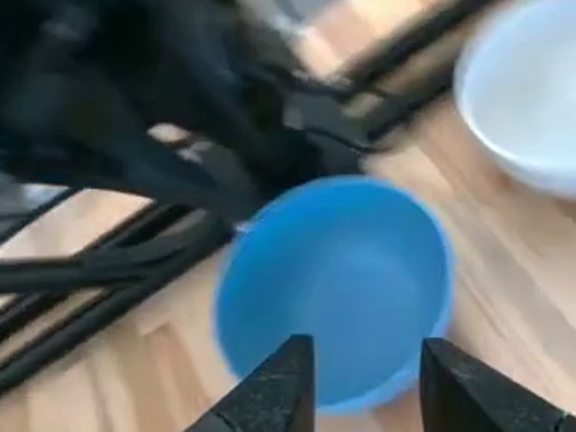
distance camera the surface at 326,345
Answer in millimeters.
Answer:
I'd say 407 millimeters.
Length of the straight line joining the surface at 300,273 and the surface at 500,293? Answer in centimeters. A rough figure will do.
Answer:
approx 14 centimeters
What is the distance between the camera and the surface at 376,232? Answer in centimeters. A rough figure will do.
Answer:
Approximately 41 centimeters.
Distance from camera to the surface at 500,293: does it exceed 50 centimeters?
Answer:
No.
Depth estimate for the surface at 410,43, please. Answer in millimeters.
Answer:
Maybe 523 millimeters.
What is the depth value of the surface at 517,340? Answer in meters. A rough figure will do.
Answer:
The surface at 517,340 sits about 0.36 meters away.
